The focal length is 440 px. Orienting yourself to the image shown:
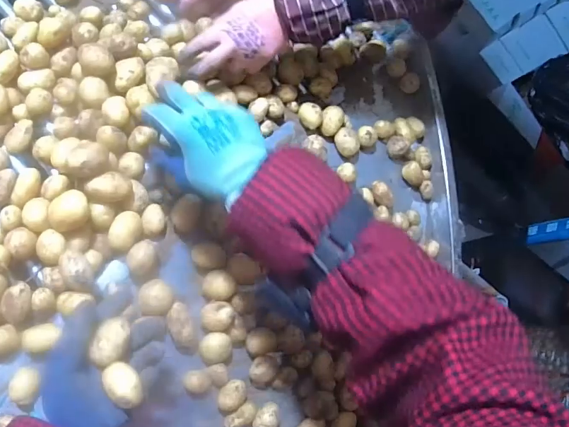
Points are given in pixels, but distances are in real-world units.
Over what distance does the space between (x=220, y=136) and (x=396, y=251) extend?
0.180 metres

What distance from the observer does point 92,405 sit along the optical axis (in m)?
0.328

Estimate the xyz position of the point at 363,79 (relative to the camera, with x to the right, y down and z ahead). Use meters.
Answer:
(0.139, -0.225, 0.699)

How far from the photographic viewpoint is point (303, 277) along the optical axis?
35.6 cm

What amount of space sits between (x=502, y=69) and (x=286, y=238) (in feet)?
6.889

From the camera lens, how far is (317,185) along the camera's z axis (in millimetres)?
350

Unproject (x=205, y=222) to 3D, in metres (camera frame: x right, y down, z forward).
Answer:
(-0.094, 0.010, 0.513)

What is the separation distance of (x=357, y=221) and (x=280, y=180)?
0.070 m

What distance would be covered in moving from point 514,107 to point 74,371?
205.2cm

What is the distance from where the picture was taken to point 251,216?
1.156ft

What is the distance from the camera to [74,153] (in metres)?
0.417

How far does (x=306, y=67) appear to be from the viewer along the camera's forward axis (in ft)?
2.046

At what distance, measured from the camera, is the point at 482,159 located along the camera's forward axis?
1766mm

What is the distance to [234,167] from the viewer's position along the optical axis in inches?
15.03

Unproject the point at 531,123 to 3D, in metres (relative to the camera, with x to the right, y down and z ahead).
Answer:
(1.152, -0.456, 1.738)

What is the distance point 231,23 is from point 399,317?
1.286ft

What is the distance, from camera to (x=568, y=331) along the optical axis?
1495 mm
